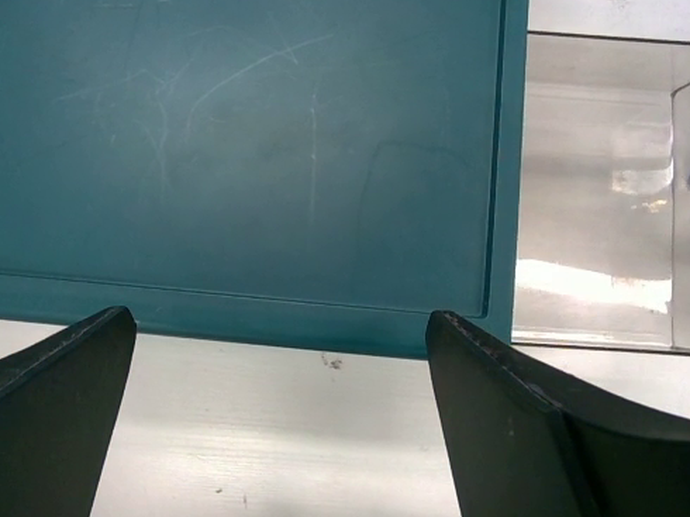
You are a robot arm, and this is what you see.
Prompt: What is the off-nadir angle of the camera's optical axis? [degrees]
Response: Approx. 7 deg.

